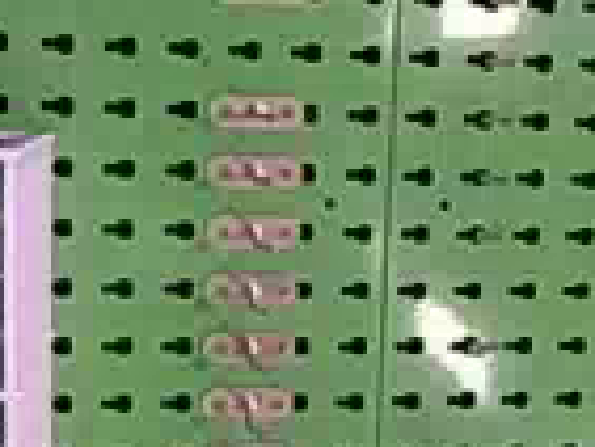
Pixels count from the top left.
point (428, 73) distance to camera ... 75.5 cm
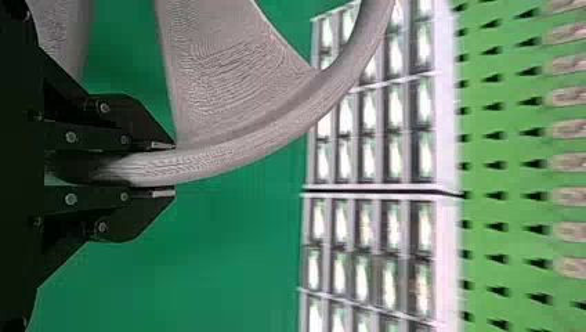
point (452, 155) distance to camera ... 48.5 cm
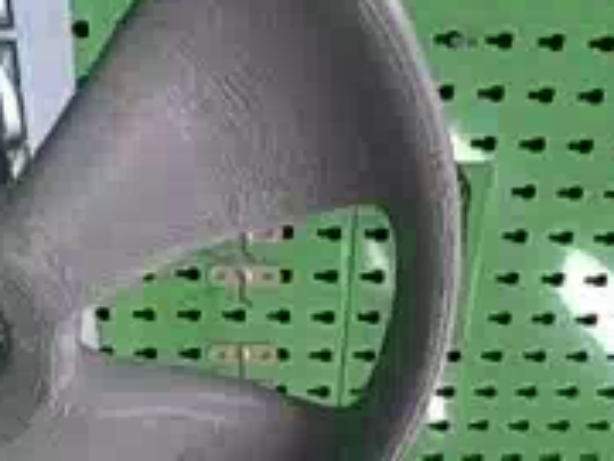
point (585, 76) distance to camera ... 74.0 cm
